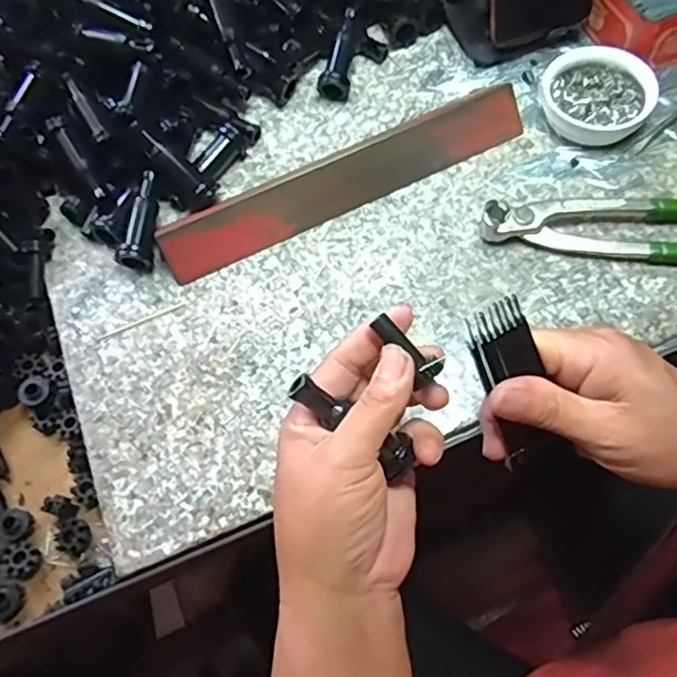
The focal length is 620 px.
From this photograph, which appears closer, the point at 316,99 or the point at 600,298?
the point at 600,298

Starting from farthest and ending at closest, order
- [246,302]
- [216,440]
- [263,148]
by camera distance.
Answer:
[263,148] > [246,302] > [216,440]

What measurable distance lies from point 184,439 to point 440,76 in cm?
32.8

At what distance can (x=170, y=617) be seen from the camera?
37.08 inches

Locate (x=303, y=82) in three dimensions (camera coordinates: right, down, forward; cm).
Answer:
(-2.7, -19.9, 48.2)

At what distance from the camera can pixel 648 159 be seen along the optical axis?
1.402ft

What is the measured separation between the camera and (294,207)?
416 mm

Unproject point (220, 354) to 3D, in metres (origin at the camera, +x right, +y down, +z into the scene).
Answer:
(-0.074, 0.010, 0.388)

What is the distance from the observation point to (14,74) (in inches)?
17.16

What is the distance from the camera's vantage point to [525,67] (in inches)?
18.30

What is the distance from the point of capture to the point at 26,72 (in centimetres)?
43.0

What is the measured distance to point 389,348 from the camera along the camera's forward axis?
281mm

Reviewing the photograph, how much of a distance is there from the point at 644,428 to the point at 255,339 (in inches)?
8.84

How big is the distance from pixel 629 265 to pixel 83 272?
0.359 meters

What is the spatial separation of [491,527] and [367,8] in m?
0.680

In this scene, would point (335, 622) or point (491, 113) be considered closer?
point (335, 622)

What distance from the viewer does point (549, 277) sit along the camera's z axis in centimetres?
39.3

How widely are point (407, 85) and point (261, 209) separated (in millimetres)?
161

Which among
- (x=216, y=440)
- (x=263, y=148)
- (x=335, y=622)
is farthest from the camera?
(x=263, y=148)

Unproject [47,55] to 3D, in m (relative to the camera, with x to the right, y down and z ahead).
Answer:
(-0.204, -0.198, 0.435)

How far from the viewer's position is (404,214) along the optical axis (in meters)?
0.422

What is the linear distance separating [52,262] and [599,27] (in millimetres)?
430

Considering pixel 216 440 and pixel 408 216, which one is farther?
pixel 408 216
